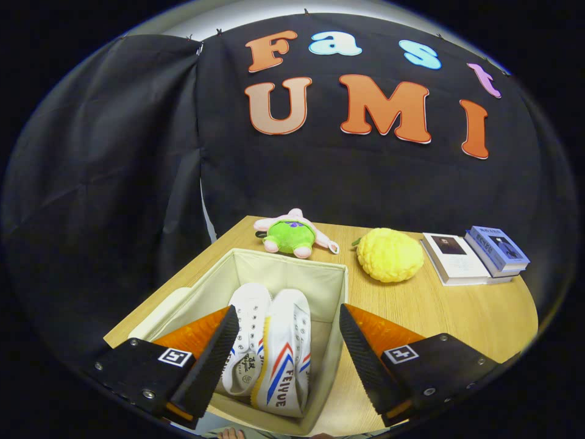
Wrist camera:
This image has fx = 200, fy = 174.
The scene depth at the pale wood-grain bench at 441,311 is 31.0 centimetres.
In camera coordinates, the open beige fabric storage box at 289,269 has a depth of 29.1 centimetres.
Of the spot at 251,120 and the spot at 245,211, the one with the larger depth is the spot at 245,211.
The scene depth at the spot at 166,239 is 90.1 centimetres.
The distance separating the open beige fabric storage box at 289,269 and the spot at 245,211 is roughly 76.8 centimetres.
